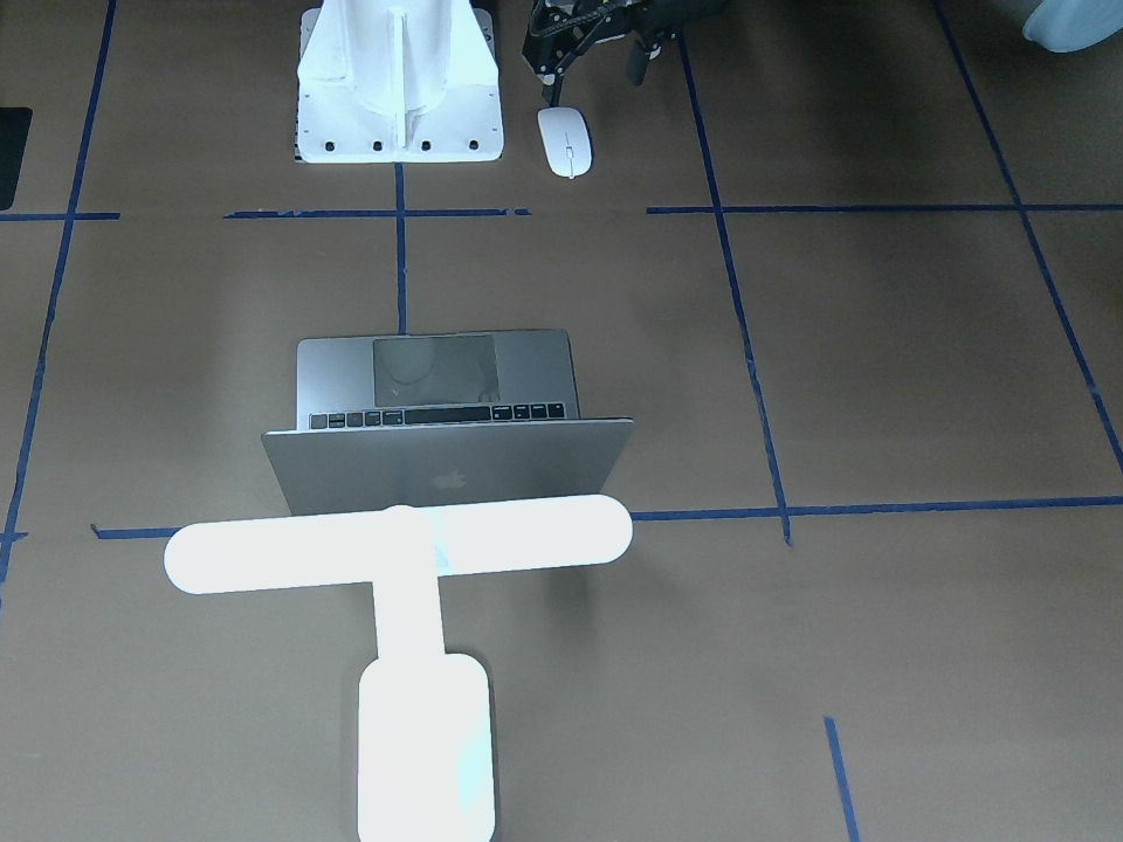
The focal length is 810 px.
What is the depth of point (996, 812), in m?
0.750
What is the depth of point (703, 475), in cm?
87.6
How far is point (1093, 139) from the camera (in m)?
1.110
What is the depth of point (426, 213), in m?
1.003
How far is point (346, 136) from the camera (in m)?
1.027
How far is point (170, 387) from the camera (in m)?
0.886
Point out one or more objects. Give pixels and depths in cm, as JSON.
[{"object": "grey laptop", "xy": [397, 419], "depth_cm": 87.2}, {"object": "white computer mouse", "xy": [565, 133], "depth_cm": 102.7}, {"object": "white desk lamp", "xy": [426, 752], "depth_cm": 42.7}, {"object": "blue tape line", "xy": [401, 263], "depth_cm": 96.5}]
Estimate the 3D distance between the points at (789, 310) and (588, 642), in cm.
47.4
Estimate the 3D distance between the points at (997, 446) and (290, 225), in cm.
85.5
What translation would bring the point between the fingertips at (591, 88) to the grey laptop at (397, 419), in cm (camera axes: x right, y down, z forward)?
-19.3, 31.5, 10.0
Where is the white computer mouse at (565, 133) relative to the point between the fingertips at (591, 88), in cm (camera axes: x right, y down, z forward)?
0.9, -4.9, 25.6
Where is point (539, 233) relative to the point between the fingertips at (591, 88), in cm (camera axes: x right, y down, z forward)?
-2.6, 8.3, 23.2
